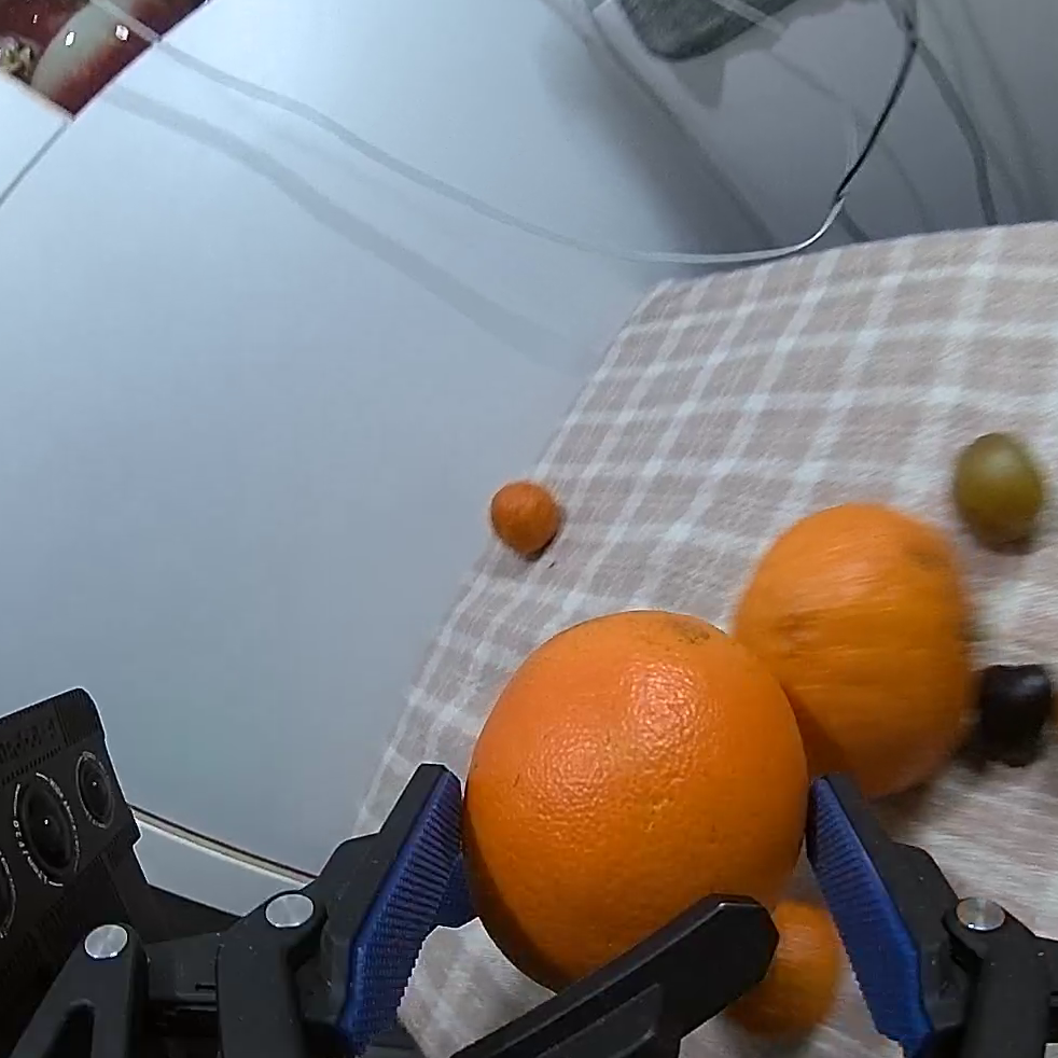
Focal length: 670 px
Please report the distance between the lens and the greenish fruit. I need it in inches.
6.5 in
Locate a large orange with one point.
x=631, y=782
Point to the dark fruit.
x=1014, y=707
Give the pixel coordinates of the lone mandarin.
x=525, y=517
